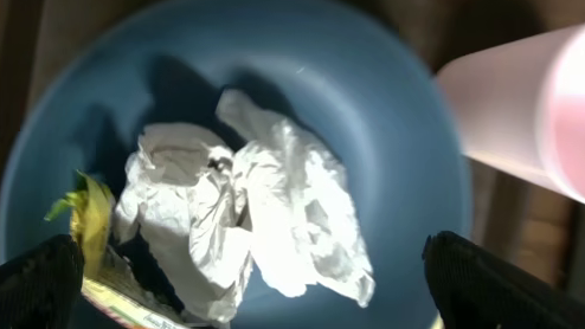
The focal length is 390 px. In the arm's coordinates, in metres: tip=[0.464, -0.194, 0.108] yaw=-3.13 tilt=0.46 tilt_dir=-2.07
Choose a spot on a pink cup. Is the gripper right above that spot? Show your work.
Pink cup: pixel (535, 91)
Spot straight below the gripper: (210, 188)
Error right in the picture ≈ 0.124 m
Error up in the picture ≈ 0.042 m
Picture right, in the arm's axes = (cos(yaw), sin(yaw)) = (cos(-3.13), sin(-3.13)) = (-1.000, -0.012)
Picture up, in the arm's axes = (-sin(yaw), cos(yaw)) = (0.012, -1.000)
Move = error right * picture right + error up * picture up = 0.124 * (-1.000, -0.012) + 0.042 * (0.012, -1.000) = (-0.123, -0.043) m
Goal = tip + move = (0.464, -0.194) + (-0.123, -0.043) = (0.341, -0.237) m
Length of the move = sqrt((-0.123)^2 + (-0.043)^2) = 0.130 m
Lined up (within 0.02 m)? 0.130 >= 0.02, so no
